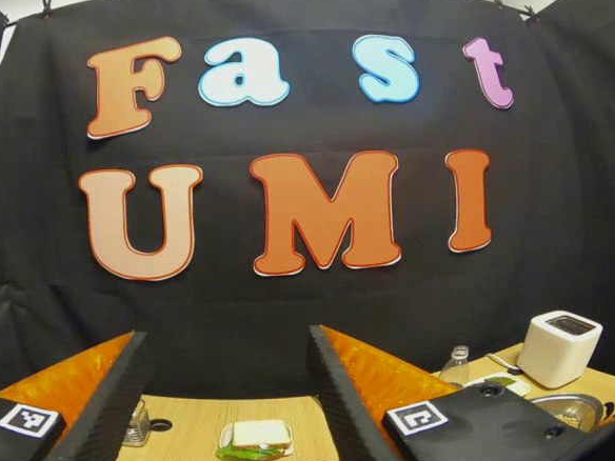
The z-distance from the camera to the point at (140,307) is 730 mm.
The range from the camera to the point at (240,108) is 758 mm.
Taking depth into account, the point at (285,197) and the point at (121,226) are 404 mm apart.
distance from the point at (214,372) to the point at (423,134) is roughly 855 mm
